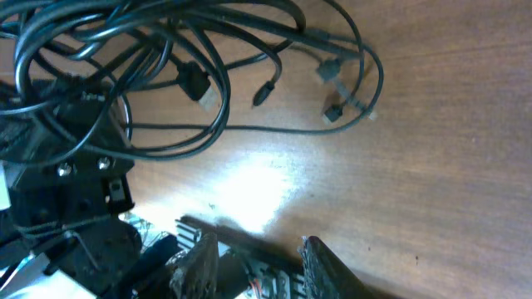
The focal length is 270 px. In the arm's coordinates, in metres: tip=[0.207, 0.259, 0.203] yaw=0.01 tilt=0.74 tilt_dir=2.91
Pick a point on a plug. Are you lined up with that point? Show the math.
Plug: pixel (263, 94)
Going straight down, the gripper lands at: (418, 142)
Error right in the picture ≈ -0.189 m
Error up in the picture ≈ 0.035 m
Picture right, in the arm's axes = (cos(yaw), sin(yaw)) = (cos(0.01), sin(0.01)) = (1.000, 0.010)
Picture up, in the arm's axes = (-sin(yaw), cos(yaw)) = (-0.010, 1.000)
Move = error right × picture right + error up × picture up = -0.189 × (1.000, 0.010) + 0.035 × (-0.010, 1.000) = (-0.189, 0.033) m
Goal = tip + move = (0.207, 0.259) + (-0.189, 0.033) = (0.018, 0.292) m
Distance to move = √((-0.189)² + 0.033²) = 0.192 m
Lined up (within 0.02 m)? 0.192 ≥ 0.02, so no
